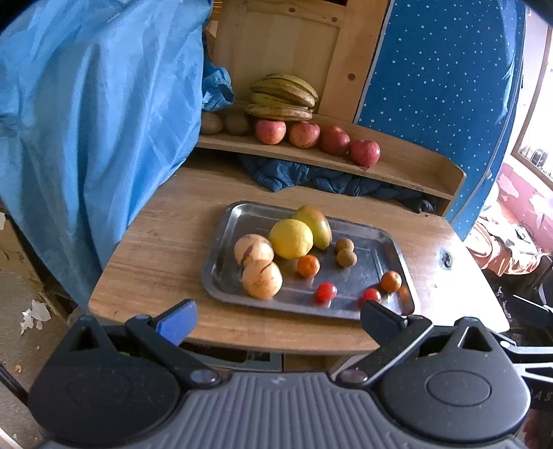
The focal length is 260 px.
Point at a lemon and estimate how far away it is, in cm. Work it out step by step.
Pixel: (290, 237)
Edge pixels: (283, 220), (300, 257)
Apparent size = sqrt((300 - 283)^2 + (257 - 220)^2) = 41 px
Physical size ≈ 5.6 cm
Depth = focal length * physical size / apparent size = 260 * 5.6 / 41 = 35.5 cm
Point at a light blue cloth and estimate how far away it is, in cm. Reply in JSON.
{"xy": [102, 98], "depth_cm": 23.7}
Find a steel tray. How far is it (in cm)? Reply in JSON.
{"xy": [379, 255], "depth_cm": 42.1}
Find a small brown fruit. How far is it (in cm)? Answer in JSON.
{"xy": [346, 258], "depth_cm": 37.2}
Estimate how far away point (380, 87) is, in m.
0.489
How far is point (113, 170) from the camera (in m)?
0.302
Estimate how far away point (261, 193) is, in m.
0.494
